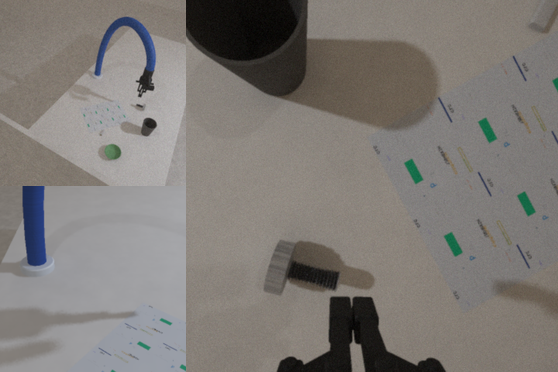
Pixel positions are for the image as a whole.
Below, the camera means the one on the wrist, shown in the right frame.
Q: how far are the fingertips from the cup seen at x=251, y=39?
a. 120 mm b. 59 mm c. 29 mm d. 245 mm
d
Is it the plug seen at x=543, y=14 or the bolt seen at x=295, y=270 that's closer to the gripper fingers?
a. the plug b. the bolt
b
